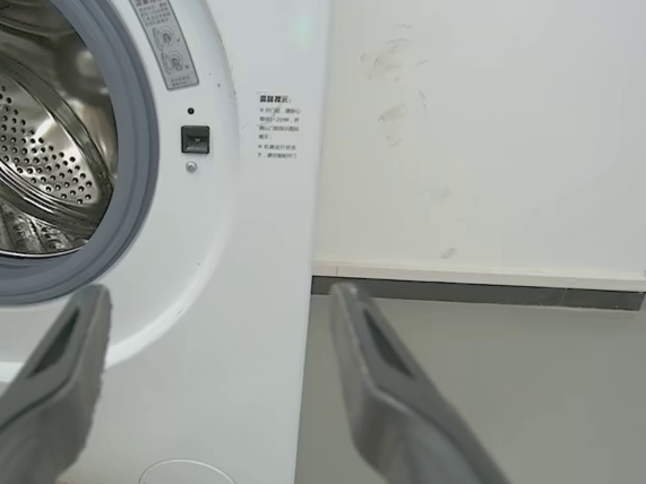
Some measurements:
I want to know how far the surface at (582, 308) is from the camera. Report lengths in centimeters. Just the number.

122.2

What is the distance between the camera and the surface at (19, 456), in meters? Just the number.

0.069

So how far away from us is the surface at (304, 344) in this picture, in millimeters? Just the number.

503

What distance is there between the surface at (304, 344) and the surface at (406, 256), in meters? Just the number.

0.673

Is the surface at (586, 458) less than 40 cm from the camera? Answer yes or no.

No.

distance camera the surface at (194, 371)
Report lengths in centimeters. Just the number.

51.1

